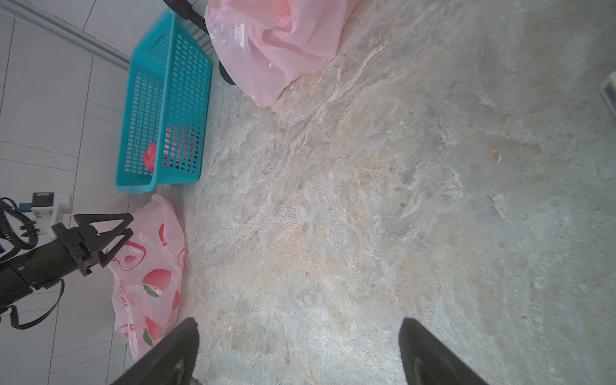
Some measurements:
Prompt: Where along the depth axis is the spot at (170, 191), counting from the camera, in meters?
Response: 0.613 meters

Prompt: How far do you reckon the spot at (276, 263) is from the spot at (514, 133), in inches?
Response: 12.4 inches

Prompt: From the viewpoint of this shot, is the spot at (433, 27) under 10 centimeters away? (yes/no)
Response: no

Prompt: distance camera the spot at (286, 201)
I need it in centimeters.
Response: 35.0 centimeters

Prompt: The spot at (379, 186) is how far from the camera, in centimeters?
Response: 26.2 centimeters

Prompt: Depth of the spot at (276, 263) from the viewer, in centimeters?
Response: 34.9 centimeters

